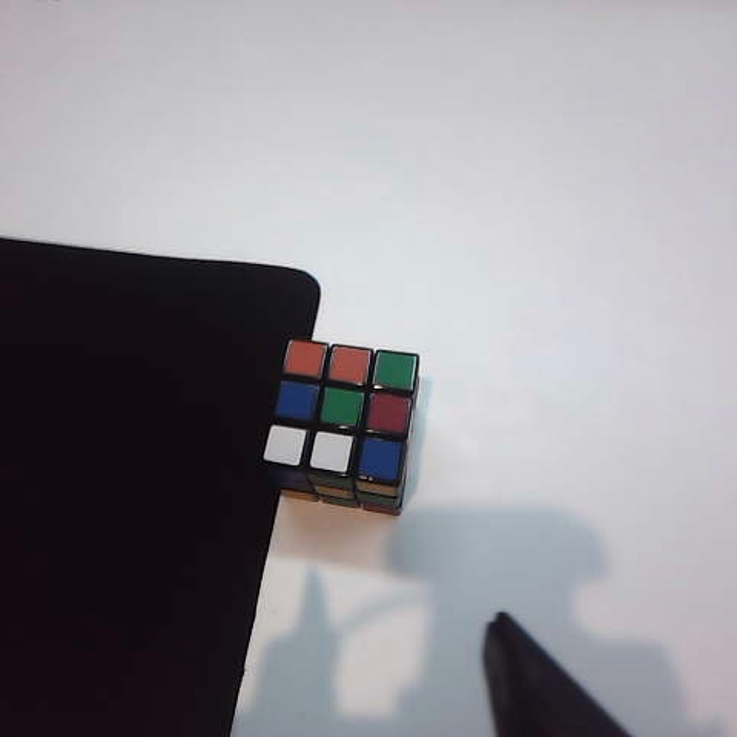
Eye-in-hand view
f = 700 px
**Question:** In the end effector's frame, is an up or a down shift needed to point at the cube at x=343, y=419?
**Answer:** Down.

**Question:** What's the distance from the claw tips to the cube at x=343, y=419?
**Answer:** 19 centimeters.

